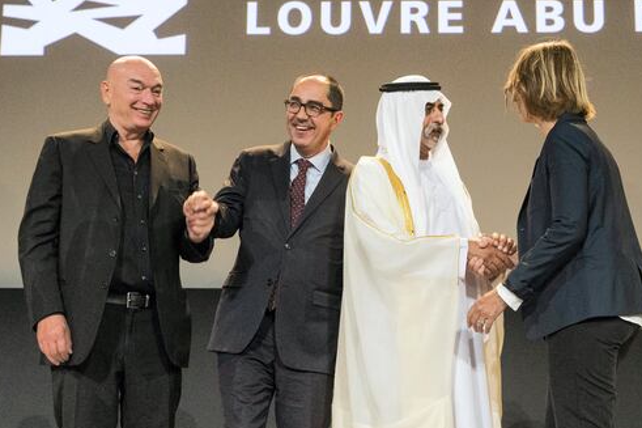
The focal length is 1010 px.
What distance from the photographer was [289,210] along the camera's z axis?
352 cm

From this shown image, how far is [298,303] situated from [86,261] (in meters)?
0.71

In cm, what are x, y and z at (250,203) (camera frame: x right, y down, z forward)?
(-25, -4, 355)

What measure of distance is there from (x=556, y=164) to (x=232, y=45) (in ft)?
6.73

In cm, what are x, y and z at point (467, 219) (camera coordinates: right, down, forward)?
(49, 2, 337)

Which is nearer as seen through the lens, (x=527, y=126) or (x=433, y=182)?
(x=433, y=182)

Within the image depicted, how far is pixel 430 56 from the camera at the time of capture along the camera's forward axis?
4615 millimetres

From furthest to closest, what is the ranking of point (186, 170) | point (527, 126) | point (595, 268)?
point (527, 126) > point (186, 170) > point (595, 268)

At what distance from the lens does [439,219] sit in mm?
3345

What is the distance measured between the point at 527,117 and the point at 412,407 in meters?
1.02

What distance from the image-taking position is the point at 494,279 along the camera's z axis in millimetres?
3279

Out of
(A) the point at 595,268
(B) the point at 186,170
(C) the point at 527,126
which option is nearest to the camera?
(A) the point at 595,268

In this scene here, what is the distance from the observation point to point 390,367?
3.11 meters

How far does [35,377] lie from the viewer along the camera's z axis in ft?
14.4

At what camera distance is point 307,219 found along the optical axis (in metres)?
3.47

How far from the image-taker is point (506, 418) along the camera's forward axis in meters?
4.22

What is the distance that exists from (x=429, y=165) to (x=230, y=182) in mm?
719

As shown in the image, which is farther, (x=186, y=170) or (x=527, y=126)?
(x=527, y=126)

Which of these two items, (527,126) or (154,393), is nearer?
(154,393)

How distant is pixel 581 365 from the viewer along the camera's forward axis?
2963 mm

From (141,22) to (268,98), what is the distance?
70 centimetres

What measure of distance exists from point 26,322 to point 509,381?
2090 mm

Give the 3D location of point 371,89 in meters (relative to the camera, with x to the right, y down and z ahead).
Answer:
(0.23, -0.57, 4.61)
